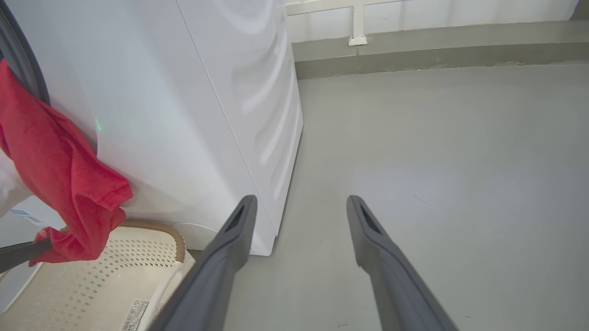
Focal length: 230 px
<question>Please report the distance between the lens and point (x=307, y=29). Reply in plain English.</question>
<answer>I'd estimate 0.948 m.</answer>
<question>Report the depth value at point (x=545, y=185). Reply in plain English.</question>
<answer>Somewhere near 0.413 m.</answer>
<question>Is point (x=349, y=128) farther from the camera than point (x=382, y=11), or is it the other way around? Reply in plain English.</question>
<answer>Point (x=382, y=11), by depth.</answer>
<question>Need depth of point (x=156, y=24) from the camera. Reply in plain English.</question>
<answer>It's 0.152 m away.</answer>
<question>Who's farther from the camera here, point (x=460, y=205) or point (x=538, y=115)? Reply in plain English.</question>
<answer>That's point (x=538, y=115).</answer>
